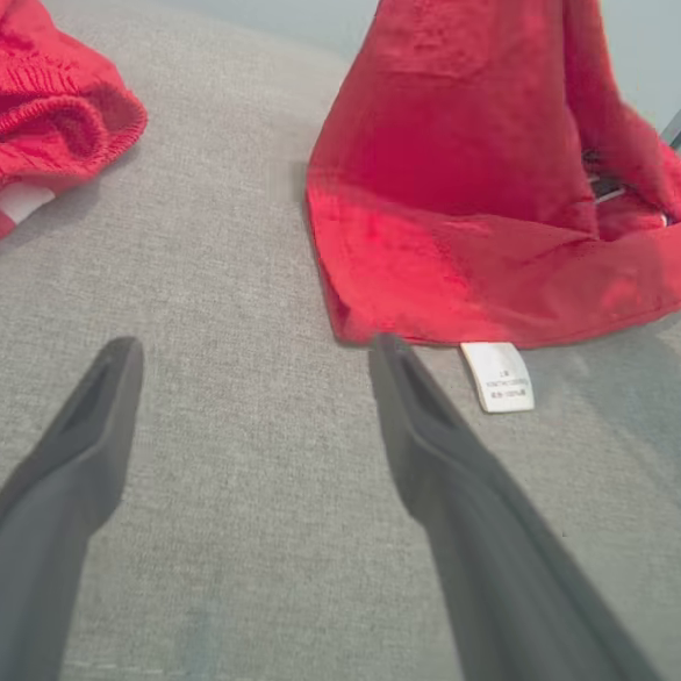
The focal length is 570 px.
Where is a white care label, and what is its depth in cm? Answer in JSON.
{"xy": [500, 371], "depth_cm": 24.2}
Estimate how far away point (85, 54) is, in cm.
26.7
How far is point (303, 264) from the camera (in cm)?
25.2
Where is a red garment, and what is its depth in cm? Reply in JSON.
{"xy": [474, 252], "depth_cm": 27.4}
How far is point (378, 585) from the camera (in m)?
0.183
